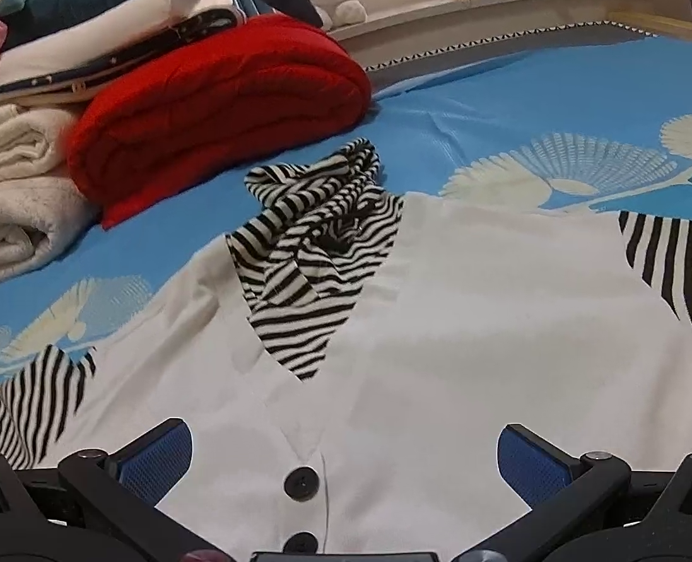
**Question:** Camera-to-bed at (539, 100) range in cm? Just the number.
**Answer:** 68.0

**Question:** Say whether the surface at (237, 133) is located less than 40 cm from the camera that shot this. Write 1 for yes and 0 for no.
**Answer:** 0

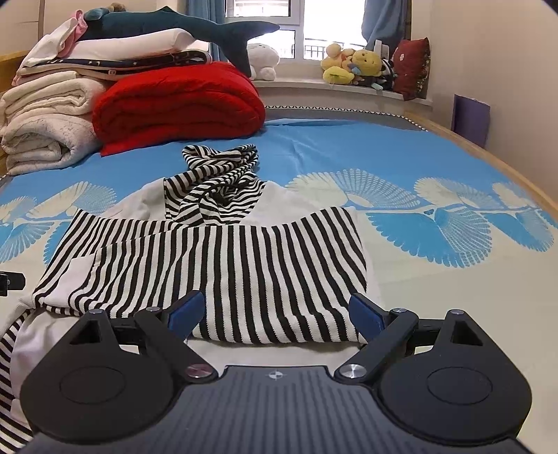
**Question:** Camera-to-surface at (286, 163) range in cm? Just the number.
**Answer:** 61.9

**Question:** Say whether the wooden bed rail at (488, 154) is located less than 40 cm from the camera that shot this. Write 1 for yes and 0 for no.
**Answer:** 0

